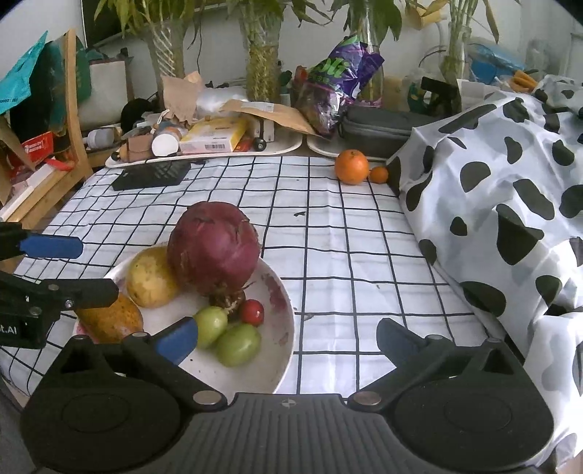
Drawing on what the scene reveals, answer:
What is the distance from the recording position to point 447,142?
0.300 m

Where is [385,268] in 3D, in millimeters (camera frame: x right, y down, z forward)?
(102, 15, 275)

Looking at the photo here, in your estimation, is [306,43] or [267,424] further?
[306,43]

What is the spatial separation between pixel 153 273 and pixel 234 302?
0.241 feet

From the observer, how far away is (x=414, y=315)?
0.758 ft

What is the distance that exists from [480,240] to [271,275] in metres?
0.216

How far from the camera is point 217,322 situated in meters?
0.198

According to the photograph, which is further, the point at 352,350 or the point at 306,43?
the point at 306,43

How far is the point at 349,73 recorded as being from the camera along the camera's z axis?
409 millimetres

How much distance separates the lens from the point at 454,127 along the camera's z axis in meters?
0.304

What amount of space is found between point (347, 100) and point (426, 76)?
0.227m

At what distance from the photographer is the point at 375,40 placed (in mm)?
429

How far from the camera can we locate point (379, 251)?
0.292m

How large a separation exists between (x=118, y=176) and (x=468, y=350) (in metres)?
0.580

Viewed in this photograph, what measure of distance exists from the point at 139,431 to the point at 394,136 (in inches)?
17.72

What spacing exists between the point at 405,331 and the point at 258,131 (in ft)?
1.583

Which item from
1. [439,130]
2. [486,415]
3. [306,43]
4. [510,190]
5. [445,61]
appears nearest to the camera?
[486,415]

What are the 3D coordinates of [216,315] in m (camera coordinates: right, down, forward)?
(-0.055, 0.047, 0.199)

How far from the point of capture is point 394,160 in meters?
0.387

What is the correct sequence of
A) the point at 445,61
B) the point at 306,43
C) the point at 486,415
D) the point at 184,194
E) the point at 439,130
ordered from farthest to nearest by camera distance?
the point at 306,43, the point at 445,61, the point at 184,194, the point at 439,130, the point at 486,415

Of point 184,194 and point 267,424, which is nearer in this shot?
point 267,424

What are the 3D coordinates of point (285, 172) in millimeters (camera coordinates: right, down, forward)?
(-5, -128, 419)

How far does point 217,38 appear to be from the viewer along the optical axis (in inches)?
31.97
